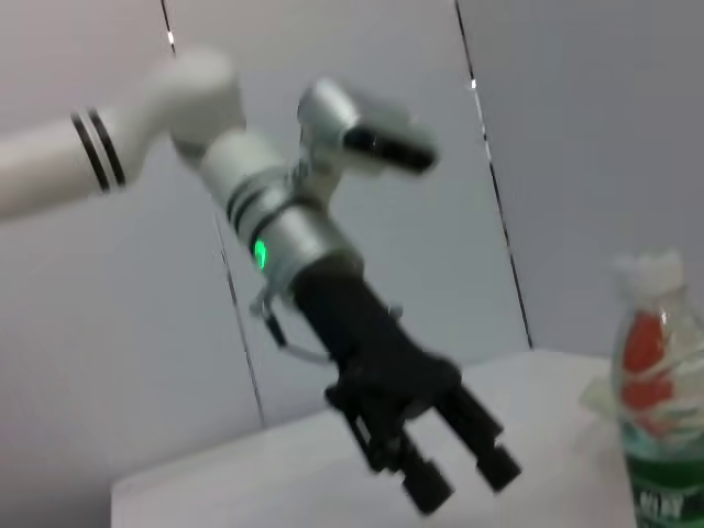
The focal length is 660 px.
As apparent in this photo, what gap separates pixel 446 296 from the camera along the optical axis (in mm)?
963

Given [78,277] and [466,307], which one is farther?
[466,307]

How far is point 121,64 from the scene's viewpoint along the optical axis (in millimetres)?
842

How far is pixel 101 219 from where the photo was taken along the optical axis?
0.830 metres

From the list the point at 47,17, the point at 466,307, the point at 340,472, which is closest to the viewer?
the point at 340,472

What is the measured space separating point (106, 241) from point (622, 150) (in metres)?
0.618

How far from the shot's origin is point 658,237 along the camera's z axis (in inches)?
28.57

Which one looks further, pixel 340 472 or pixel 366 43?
pixel 366 43

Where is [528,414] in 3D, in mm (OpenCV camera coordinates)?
(176, 155, 697)

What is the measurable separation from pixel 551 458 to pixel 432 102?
56.1cm

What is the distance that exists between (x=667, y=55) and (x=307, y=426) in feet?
1.903

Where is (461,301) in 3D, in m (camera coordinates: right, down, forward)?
(0.148, 0.053, 0.969)

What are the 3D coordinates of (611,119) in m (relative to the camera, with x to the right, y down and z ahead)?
(0.280, -0.163, 0.748)

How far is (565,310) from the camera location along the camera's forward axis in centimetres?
90.6

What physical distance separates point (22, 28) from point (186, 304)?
0.386m

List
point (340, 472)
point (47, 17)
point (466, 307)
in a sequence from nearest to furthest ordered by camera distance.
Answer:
point (340, 472) → point (47, 17) → point (466, 307)

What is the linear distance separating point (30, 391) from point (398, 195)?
20.95 inches

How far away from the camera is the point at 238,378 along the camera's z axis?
87.6 centimetres

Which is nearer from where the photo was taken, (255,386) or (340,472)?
(340,472)

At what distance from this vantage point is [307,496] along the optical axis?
0.602 meters

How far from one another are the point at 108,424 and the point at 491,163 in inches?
24.78

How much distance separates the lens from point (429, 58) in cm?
95.9

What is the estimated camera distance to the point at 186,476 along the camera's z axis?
2.449 feet
